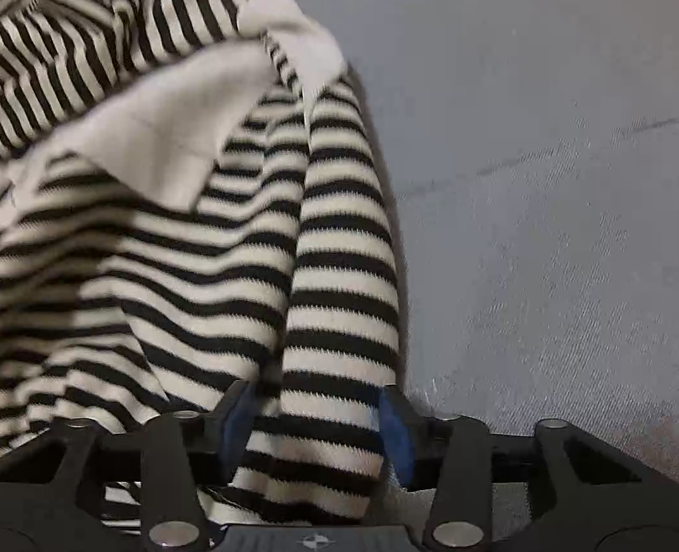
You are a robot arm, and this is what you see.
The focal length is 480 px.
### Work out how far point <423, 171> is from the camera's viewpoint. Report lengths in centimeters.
21.9 cm

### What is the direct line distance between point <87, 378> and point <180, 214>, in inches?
3.6 in

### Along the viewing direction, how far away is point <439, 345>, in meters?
0.190 m

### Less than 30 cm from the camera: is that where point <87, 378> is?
yes

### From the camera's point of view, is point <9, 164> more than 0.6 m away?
no

